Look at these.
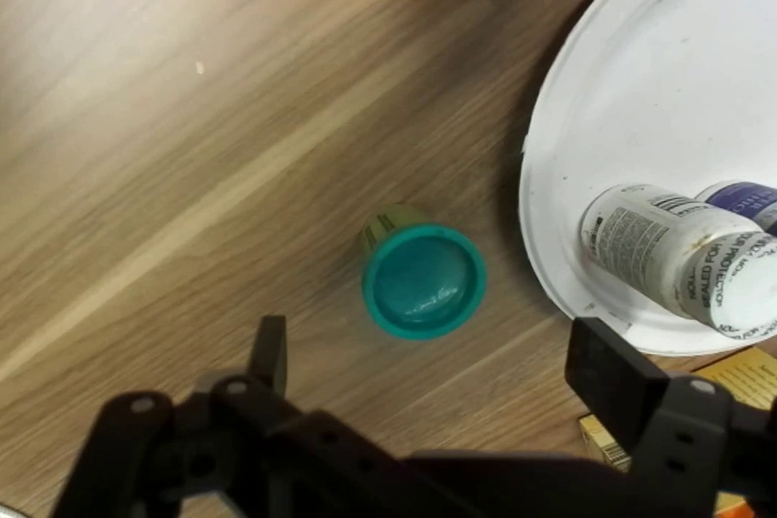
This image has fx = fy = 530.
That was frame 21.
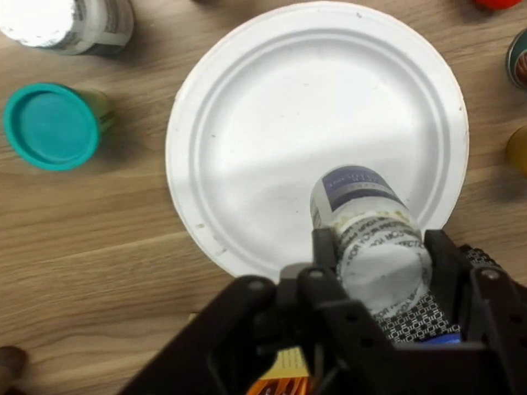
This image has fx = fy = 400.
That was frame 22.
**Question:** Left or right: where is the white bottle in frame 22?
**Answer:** left

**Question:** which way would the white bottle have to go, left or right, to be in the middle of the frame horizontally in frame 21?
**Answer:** left

